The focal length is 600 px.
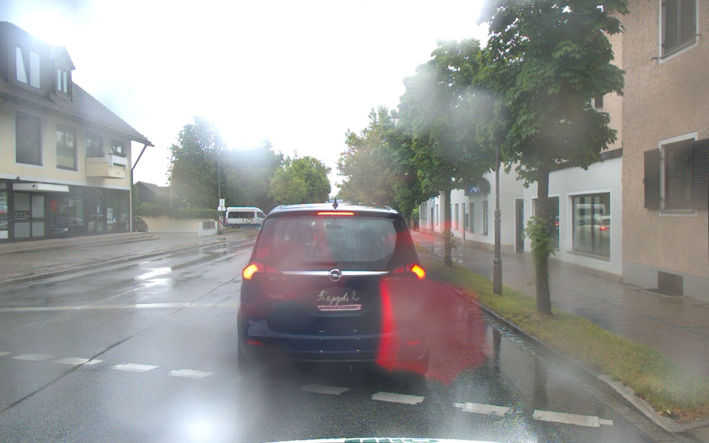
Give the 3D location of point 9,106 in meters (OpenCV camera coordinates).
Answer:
(-15.08, -4.55, 25.60)

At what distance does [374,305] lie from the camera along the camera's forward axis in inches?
197

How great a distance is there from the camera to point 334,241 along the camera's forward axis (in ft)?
16.5

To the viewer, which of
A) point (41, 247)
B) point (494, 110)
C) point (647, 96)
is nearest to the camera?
point (494, 110)

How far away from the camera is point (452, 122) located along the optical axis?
1598 cm

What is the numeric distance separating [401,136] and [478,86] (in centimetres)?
2104

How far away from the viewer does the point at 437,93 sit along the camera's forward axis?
15896 mm

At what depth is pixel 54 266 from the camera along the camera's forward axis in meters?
19.5

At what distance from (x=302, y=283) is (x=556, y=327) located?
4053 mm

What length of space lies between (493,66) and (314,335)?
531cm

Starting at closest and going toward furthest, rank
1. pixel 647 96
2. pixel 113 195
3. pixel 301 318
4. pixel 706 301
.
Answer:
pixel 301 318 < pixel 706 301 < pixel 647 96 < pixel 113 195

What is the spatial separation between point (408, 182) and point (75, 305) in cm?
2122

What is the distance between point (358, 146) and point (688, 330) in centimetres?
5010

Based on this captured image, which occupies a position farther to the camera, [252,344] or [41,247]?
[41,247]

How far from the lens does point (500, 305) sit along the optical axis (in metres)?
9.64

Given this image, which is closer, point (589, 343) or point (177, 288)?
point (589, 343)

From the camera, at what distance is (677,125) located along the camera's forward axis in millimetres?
11285

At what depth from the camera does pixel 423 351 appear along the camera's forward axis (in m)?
5.03

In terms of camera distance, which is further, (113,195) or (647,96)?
(113,195)

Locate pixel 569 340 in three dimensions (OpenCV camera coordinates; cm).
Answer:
(239, 134, 682)

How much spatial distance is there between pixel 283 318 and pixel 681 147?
946 centimetres

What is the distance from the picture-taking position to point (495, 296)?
10.7 metres

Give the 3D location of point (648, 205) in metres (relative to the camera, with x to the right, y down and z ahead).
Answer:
(6.00, -0.24, 12.43)
